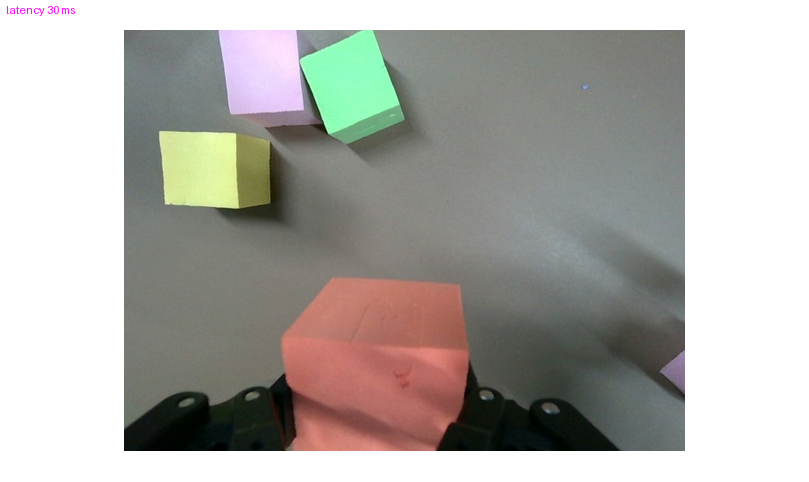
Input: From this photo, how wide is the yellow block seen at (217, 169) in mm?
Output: 59 millimeters
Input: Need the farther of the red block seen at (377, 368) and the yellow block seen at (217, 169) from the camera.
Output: the yellow block
